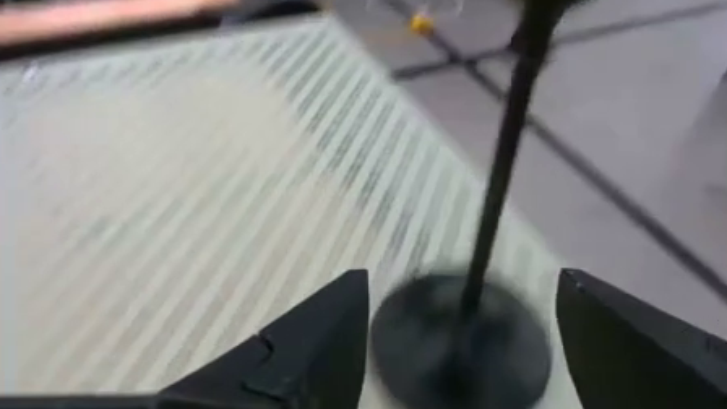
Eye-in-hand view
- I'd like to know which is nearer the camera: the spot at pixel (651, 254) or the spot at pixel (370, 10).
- the spot at pixel (651, 254)
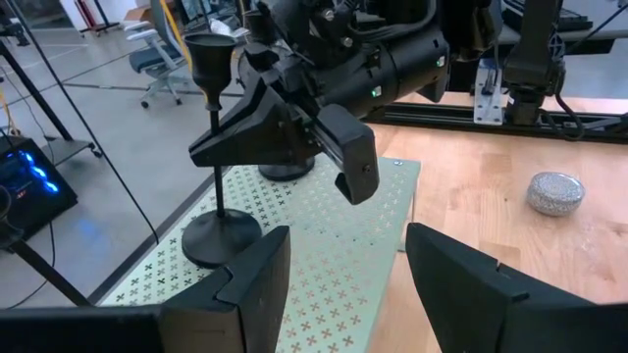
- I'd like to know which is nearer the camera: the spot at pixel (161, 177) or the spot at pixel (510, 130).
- the spot at pixel (510, 130)
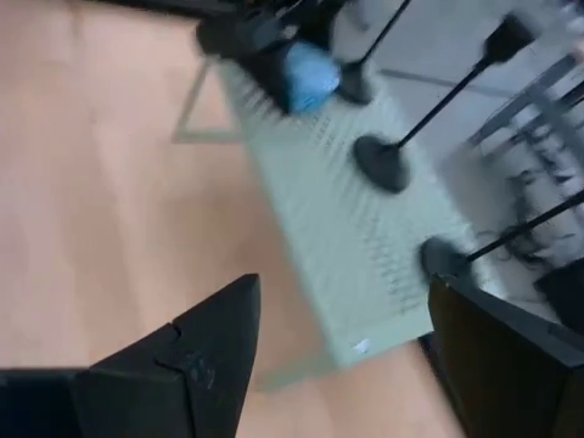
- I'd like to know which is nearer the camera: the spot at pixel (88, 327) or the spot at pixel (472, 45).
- the spot at pixel (88, 327)
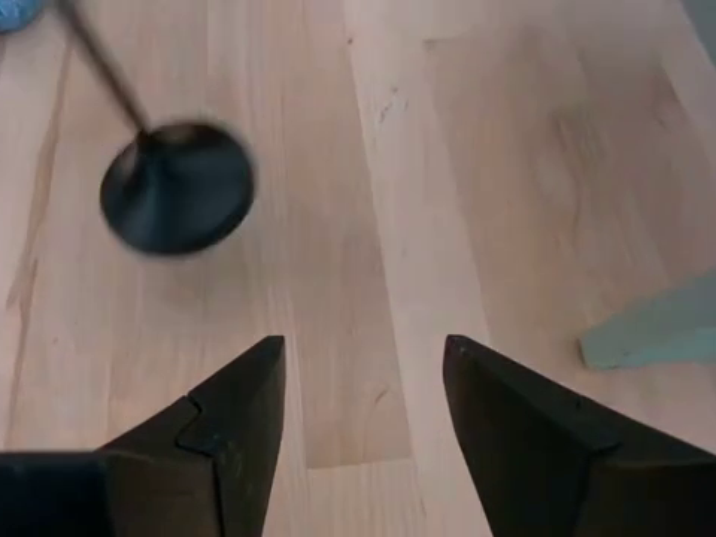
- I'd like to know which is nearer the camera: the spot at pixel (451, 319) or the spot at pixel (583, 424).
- the spot at pixel (583, 424)
